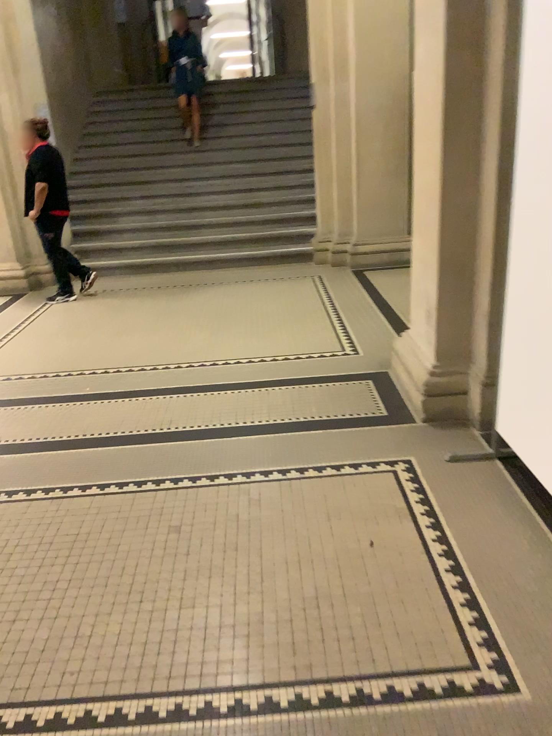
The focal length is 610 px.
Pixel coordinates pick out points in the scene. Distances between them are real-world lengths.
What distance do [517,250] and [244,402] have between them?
5.47ft

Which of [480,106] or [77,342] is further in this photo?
[77,342]

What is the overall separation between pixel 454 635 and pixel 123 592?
3.45 feet

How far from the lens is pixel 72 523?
2.40m

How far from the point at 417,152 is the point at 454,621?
204cm

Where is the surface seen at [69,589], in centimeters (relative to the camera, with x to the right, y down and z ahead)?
(-69, 77, 206)

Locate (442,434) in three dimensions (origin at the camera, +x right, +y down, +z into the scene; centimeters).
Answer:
(79, 35, 290)

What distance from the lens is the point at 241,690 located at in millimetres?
1646

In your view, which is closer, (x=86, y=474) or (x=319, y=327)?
(x=86, y=474)

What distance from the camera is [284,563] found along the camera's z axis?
2119mm

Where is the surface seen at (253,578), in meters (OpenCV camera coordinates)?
(-0.07, 0.73, 2.06)

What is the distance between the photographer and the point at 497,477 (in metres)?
2.53

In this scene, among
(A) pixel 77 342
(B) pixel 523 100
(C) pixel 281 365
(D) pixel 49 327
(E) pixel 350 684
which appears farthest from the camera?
(D) pixel 49 327

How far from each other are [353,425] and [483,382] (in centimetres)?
65

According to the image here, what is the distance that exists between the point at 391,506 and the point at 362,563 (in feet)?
1.18

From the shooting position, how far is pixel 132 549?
2.24 meters

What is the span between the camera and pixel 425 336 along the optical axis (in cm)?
319

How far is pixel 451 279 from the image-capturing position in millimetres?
2980

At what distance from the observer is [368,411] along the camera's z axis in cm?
319

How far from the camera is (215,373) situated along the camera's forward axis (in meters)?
3.79

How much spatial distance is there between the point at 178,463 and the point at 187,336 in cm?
185

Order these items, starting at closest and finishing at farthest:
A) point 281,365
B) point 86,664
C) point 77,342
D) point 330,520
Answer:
point 86,664, point 330,520, point 281,365, point 77,342
